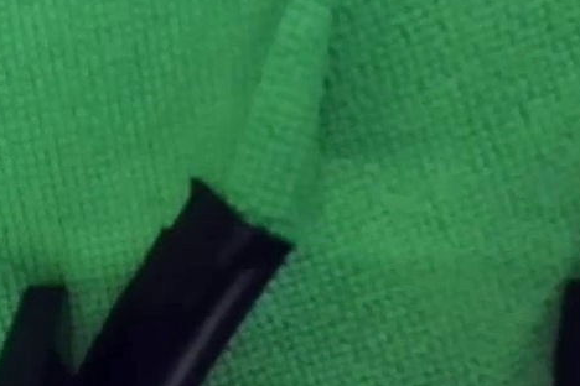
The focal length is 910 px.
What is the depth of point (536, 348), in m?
0.153
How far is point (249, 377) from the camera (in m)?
0.150
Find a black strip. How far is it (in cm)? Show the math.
Position in the image: (181, 325)
Edges: (119, 297), (216, 361)
Apparent span = sqrt((216 - 119)**2 + (361 - 297)**2) = 116 px
True span ~ 1.7 cm
Distance = focal length * true span / apparent span = 910 * 1.7 / 116 = 13.3 cm
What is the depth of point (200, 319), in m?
0.134
